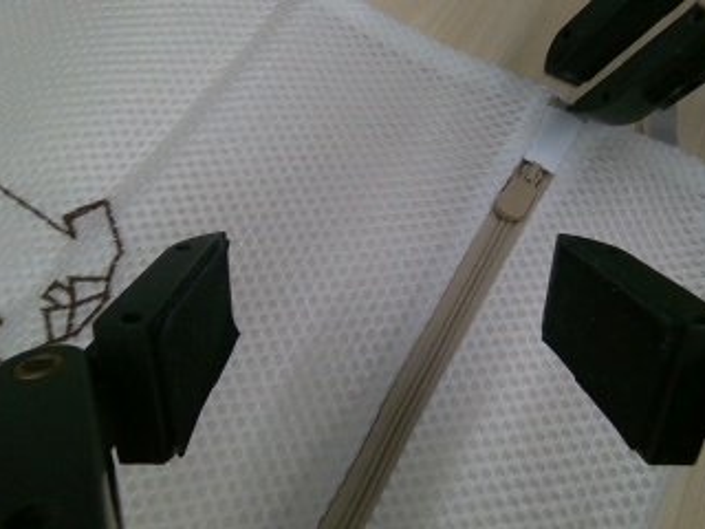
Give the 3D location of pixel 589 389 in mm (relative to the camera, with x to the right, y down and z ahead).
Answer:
(45, 24, 89)

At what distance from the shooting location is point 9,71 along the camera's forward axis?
0.585 feet

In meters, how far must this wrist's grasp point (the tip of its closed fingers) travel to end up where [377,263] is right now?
0.05

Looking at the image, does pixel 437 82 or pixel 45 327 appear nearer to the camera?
pixel 45 327

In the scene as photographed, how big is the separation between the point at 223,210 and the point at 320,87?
0.06 meters

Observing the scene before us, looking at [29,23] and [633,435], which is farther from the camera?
[29,23]

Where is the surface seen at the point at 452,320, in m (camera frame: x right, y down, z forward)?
(0.032, 0.018, 0.155)

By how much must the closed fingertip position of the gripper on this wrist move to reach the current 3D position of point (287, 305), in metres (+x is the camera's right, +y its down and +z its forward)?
(-0.032, 0.011, 0.042)

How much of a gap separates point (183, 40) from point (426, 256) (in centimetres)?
12.7

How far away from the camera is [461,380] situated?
0.15m

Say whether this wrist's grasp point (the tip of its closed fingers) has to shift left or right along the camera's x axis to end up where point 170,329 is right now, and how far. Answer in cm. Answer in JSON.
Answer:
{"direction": "left", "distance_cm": 3.9}

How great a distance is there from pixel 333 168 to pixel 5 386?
0.12 meters

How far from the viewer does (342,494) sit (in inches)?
5.39

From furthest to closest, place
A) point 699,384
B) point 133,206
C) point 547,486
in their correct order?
point 133,206
point 547,486
point 699,384

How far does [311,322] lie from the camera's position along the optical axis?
0.15m

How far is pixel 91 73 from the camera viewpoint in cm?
17.9

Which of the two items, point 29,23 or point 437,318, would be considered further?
point 29,23

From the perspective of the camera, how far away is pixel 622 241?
167mm

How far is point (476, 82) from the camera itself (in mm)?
187

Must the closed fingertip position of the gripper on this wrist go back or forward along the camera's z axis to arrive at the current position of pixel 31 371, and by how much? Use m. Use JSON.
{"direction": "back", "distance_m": 0.046}

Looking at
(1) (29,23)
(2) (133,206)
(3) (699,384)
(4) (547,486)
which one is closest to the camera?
(3) (699,384)

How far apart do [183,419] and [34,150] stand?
140 millimetres

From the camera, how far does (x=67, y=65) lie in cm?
18.0

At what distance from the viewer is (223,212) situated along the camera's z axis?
0.16 meters

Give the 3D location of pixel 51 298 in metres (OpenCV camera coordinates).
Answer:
(-0.095, 0.011, 0.151)

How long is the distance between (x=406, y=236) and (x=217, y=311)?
8.5 cm

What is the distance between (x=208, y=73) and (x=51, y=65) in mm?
59
